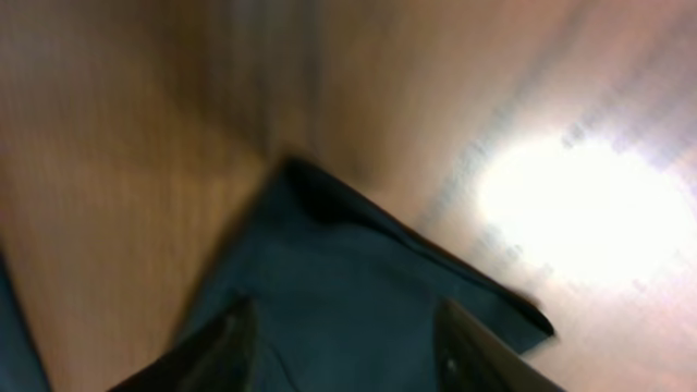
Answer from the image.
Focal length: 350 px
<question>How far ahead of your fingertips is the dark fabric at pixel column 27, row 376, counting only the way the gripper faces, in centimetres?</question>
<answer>Approximately 8 centimetres.</answer>
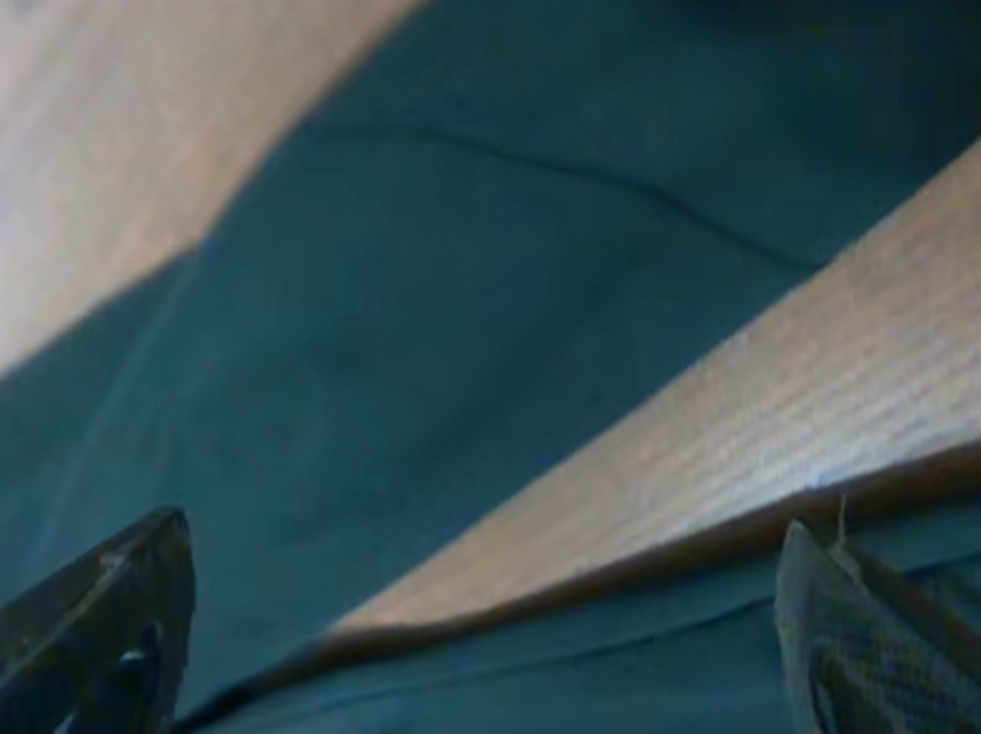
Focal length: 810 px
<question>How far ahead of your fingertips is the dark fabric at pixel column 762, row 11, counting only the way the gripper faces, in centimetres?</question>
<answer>Approximately 11 centimetres.</answer>
